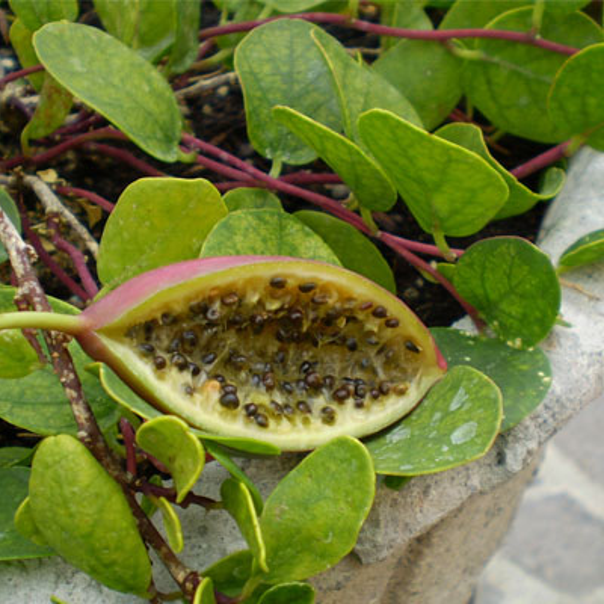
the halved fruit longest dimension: 54 mm
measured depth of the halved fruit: 213 mm
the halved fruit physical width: 27 mm
